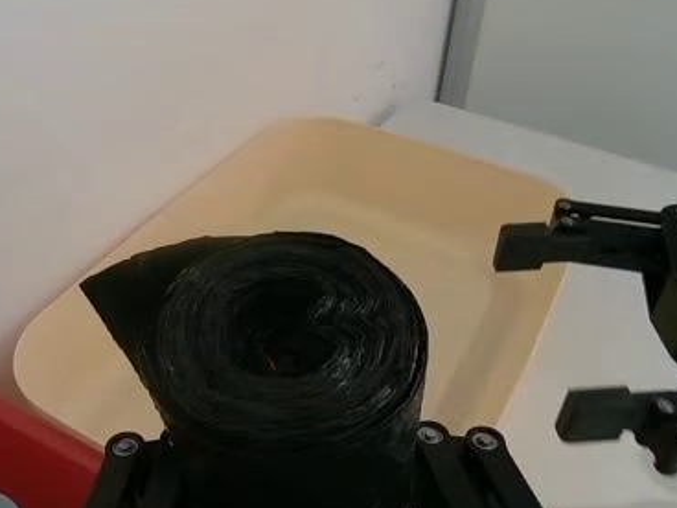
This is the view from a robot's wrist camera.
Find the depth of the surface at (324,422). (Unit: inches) Roughly 4.5 inches.
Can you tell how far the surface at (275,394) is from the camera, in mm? Depth: 118 millimetres.
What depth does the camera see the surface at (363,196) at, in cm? It's roughly 64.3 centimetres from the lens.
